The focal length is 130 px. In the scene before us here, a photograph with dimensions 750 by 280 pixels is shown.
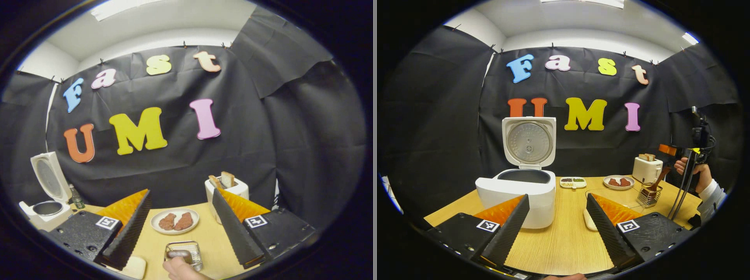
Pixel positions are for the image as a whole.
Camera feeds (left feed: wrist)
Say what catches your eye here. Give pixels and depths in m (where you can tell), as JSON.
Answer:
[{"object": "cooker", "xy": [45, 210]}, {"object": "toaster", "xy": [226, 188]}, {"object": "plate", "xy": [175, 221], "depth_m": 0.414}, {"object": "holder", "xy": [196, 257]}]

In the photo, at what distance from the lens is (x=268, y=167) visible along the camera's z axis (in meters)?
0.76

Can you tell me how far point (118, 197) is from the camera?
725 millimetres

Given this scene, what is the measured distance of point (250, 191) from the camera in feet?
2.57

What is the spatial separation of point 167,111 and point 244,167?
69.7 centimetres

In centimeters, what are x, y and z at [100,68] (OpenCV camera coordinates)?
(-80.1, -79.0, 77.6)

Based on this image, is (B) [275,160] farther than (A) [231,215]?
Yes

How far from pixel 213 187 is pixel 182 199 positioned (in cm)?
45.5

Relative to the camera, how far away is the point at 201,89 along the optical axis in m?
0.86

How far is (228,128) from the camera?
84.0 cm

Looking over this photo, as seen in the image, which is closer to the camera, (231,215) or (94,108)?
(231,215)

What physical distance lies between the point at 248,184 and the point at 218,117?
1.957 ft

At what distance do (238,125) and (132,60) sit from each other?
1.10m

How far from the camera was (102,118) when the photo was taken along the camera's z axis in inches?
29.57

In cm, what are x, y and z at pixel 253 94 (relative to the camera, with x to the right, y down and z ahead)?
(54.3, -41.2, 83.6)

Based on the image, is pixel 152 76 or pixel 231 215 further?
pixel 152 76

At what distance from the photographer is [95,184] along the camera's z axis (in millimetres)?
697

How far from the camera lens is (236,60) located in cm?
87.5
